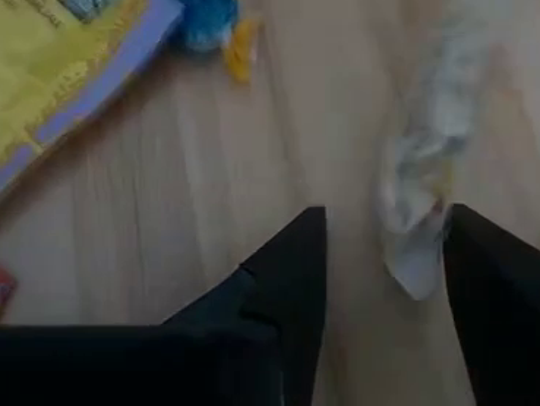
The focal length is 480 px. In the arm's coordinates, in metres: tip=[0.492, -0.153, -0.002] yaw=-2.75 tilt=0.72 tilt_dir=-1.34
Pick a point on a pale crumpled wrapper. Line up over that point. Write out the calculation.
Pale crumpled wrapper: pixel (432, 142)
Going straight down, the gripper lands at: (371, 228)
Error right in the image ≈ 0.015 m
Error up in the image ≈ 0.021 m
Image right, in the arm's axes = (cos(yaw), sin(yaw)) = (cos(-2.75), sin(-2.75)) = (-0.924, -0.382)
Image up, in the arm's axes = (-sin(yaw), cos(yaw)) = (0.382, -0.924)
Move = error right * image right + error up * image up = 0.015 * (-0.924, -0.382) + 0.021 * (0.382, -0.924) = (-0.006, -0.025) m
Target = tip + move = (0.492, -0.153) + (-0.006, -0.025) = (0.486, -0.178) m
Distance to move = sqrt((-0.006)^2 + (-0.025)^2) = 0.026 m
Lined up before moving (within 0.02 m)? 0.026 >= 0.02, so no
